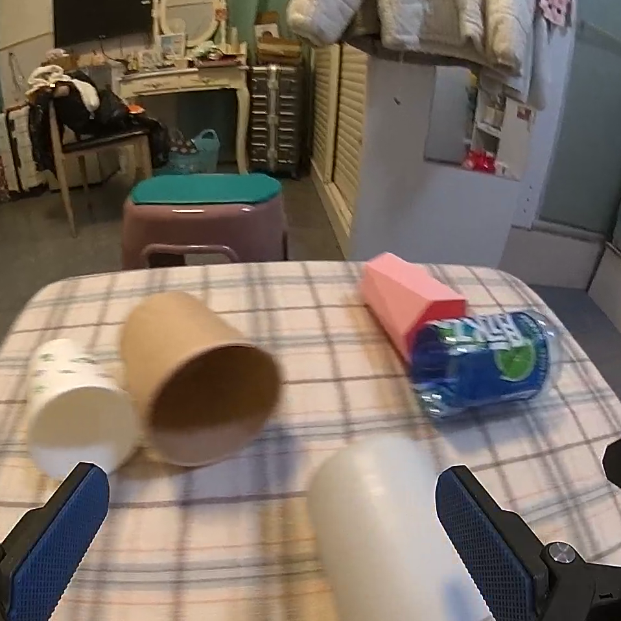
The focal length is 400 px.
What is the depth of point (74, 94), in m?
1.273
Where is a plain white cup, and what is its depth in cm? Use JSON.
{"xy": [82, 418], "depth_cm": 20.8}
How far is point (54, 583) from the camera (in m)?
0.070
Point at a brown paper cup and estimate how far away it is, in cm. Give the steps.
Pixel: (201, 386)
Opposite edges: (121, 333), (255, 435)
Size in the image = √((255 − 121)² + (435 − 333)²) = 168 px
Physical size ≈ 11.0 cm
Distance from the camera = focal length × physical size ÷ size in the image = 400 × 11.0 ÷ 168 = 26.2 cm
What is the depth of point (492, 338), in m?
0.241
